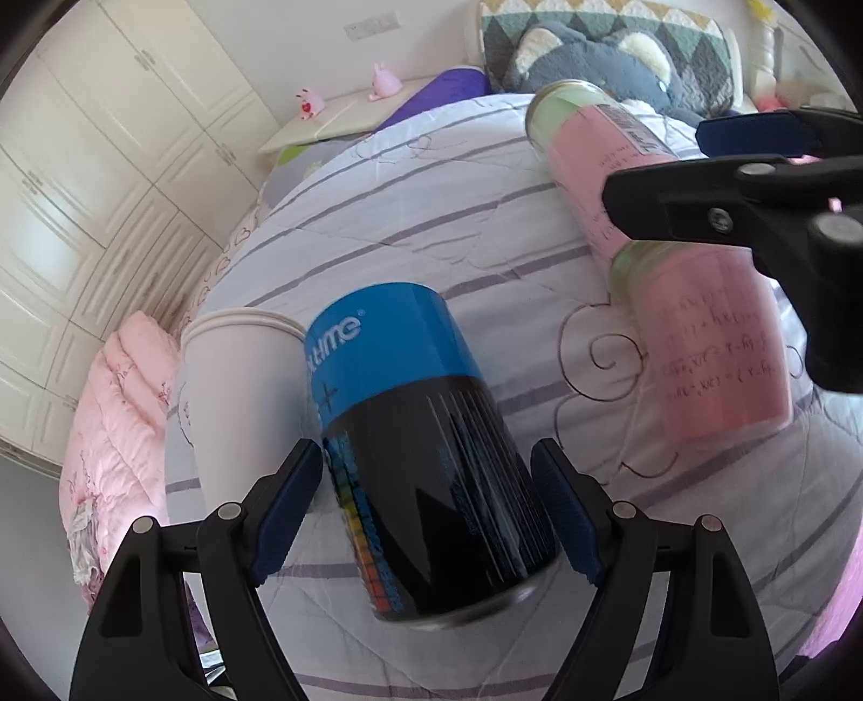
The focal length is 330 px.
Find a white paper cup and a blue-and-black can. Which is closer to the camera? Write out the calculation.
White paper cup: pixel (250, 412), depth ≈ 12.3 cm
Blue-and-black can: pixel (442, 507), depth ≈ 7.8 cm
Depths: 7.8 < 12.3
Closer: blue-and-black can
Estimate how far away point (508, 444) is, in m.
0.096
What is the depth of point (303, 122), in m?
1.170
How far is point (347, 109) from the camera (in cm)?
103.1
